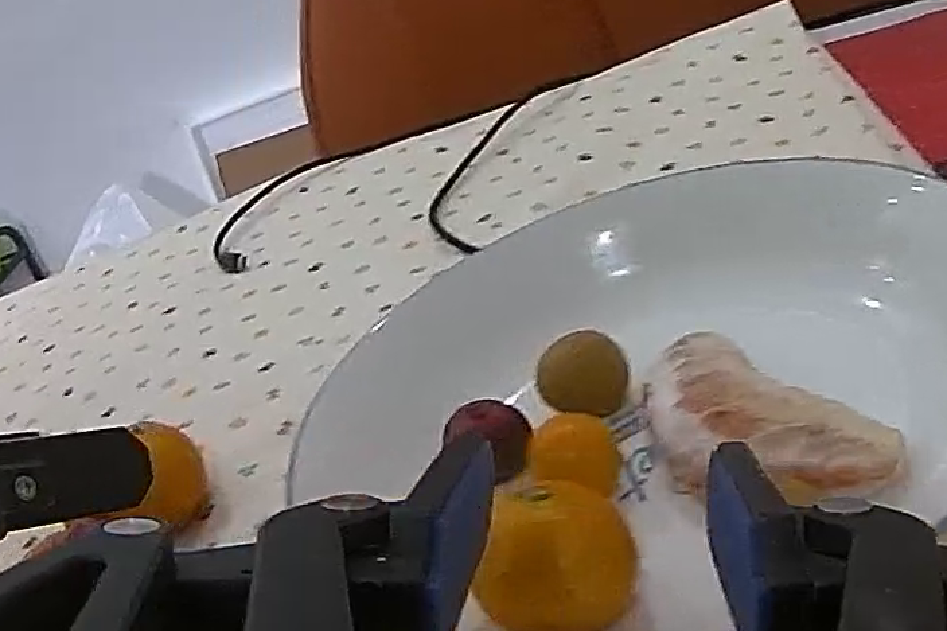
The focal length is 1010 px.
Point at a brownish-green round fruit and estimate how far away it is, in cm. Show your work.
Position in the image: (584, 373)
Opposite edges: (539, 365), (629, 378)
Apparent size = sqrt((629 - 539)**2 + (378 - 365)**2) = 91 px
Physical size ~ 2.7 cm
Depth = focal length * physical size / apparent size = 1010 * 2.7 / 91 = 30.0 cm
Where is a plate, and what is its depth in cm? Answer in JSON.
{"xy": [876, 287], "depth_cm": 29.0}
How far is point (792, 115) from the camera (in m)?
0.46
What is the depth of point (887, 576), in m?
0.08
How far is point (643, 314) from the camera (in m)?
0.33
